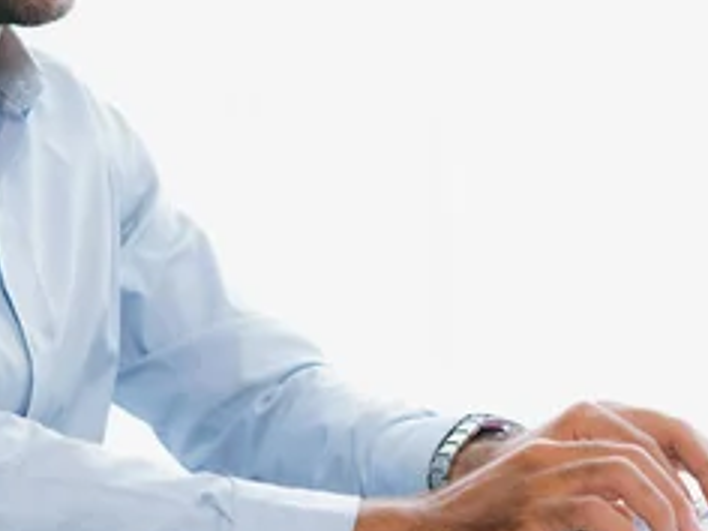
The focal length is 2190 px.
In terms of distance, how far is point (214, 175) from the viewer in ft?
12.4

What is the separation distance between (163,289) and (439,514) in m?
0.57

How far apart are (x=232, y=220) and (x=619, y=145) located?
770mm

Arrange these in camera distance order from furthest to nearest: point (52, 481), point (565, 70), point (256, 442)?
point (565, 70) > point (256, 442) > point (52, 481)

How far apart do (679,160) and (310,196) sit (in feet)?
2.32

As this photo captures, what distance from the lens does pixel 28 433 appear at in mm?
1390

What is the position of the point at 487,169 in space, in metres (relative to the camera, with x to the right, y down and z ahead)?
(0.21, -0.15, 3.43)

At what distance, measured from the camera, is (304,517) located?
1.37 m

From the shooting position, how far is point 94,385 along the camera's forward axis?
183cm

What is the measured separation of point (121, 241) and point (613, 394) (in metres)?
1.55

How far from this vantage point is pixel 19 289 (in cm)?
173

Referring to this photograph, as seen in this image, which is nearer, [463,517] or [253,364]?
[463,517]

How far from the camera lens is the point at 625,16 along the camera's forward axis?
3256 millimetres

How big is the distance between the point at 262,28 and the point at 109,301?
1.92 meters

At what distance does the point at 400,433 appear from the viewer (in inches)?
67.4

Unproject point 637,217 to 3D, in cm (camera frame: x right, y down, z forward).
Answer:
(42, -7, 328)

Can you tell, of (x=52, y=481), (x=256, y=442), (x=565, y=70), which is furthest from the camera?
(x=565, y=70)

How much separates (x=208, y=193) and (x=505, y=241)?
61 cm

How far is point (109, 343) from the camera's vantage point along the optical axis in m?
1.84

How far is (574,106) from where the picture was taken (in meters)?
3.33

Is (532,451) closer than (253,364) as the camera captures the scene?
Yes

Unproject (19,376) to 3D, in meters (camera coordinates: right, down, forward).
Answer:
(-0.26, 0.09, 1.70)
